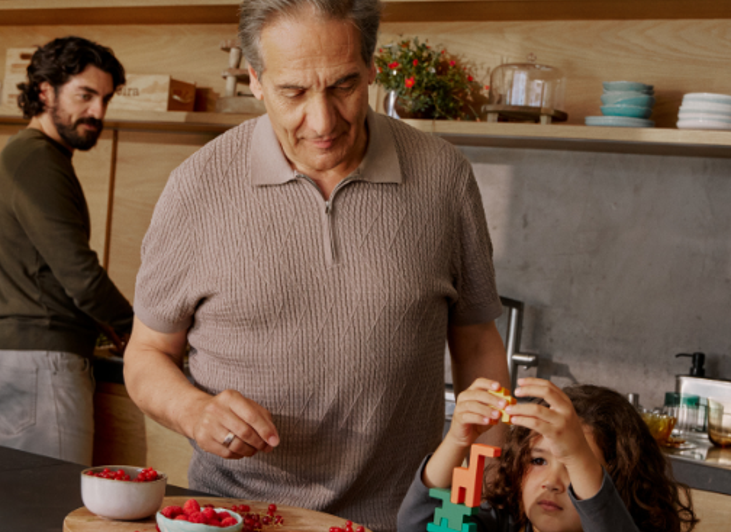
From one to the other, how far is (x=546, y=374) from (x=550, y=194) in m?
0.55

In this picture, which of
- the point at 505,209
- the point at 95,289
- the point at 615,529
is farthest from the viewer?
the point at 505,209

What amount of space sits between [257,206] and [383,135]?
237 mm

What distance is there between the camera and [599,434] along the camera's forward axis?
1552 mm

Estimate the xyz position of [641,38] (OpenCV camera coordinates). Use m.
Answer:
(0.80, -0.66, 2.82)

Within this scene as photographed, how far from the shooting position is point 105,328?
2758 millimetres

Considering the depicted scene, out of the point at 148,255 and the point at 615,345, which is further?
the point at 615,345

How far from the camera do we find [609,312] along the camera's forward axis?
286 centimetres

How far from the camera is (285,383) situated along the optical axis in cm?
145

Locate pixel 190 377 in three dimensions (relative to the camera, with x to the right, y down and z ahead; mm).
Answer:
(-290, 185, 1588)

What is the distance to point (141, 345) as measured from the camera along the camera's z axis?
1.57 meters

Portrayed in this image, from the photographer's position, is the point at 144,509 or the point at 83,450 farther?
the point at 83,450

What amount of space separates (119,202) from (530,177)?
156cm

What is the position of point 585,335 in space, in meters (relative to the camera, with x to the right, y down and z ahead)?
(0.66, 0.21, 2.89)

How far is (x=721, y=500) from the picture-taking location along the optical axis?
7.21 feet

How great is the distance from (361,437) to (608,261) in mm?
1609

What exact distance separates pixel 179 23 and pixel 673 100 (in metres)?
1.80

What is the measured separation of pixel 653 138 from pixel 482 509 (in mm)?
1422

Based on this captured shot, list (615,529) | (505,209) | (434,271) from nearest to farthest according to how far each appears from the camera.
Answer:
(615,529), (434,271), (505,209)

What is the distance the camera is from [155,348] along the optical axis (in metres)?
1.56

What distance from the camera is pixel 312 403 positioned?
1441 millimetres

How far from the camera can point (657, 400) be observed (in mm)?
2789

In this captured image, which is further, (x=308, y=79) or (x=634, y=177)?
(x=634, y=177)
